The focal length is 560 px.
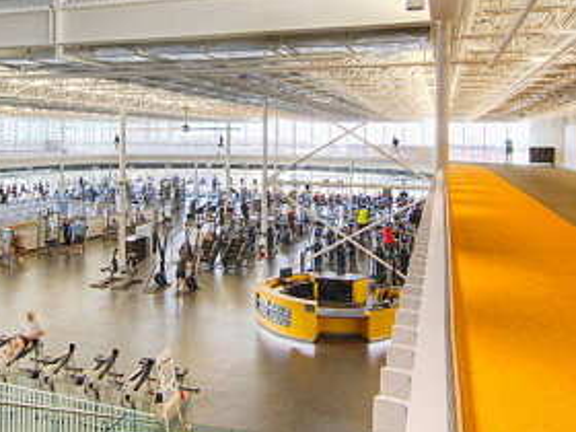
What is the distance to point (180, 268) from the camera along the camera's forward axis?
15.1 metres

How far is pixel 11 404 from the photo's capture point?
6.23 meters

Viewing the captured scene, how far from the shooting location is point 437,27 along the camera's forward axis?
5305 mm

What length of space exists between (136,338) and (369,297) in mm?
5399

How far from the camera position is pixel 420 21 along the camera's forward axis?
5.72m

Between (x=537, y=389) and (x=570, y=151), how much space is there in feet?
97.6

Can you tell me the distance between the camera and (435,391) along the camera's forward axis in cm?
128

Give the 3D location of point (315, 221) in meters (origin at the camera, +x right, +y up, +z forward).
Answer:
(1.03, -0.10, 23.56)

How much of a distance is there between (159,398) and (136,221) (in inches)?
585

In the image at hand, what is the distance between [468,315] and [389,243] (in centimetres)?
1443

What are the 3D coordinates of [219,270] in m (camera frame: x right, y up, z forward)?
(-2.24, -1.62, 17.55)

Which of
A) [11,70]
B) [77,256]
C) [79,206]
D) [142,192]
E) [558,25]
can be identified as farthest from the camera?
[142,192]

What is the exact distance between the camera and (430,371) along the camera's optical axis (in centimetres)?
141

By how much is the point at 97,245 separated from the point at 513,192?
15.8 meters

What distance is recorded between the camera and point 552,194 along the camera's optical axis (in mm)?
10563

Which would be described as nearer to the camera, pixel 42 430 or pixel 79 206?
pixel 42 430

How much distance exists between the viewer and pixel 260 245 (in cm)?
1953

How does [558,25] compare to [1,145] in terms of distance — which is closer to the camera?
[558,25]

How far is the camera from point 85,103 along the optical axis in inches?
695

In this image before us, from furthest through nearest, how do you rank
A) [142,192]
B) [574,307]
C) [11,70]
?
[142,192] → [11,70] → [574,307]

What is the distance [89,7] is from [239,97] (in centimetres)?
991

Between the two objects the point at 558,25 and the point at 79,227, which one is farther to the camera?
the point at 79,227

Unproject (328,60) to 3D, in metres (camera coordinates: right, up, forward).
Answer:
(0.59, 2.45, 8.51)
